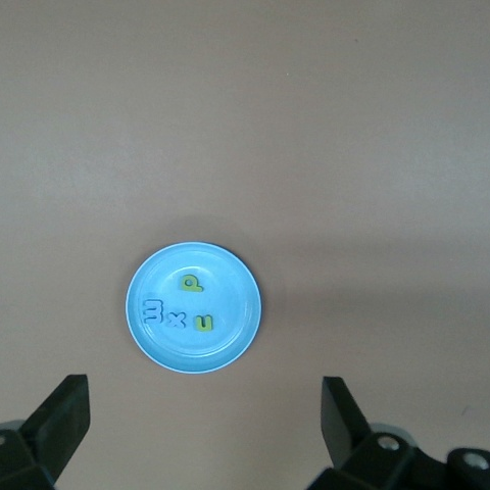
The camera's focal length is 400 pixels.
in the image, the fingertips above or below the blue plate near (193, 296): below
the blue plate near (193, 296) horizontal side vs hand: left
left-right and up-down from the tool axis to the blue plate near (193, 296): 0.046 metres to the left, then 0.048 metres down
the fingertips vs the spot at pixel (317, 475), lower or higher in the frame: higher
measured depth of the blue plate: 0.603 metres
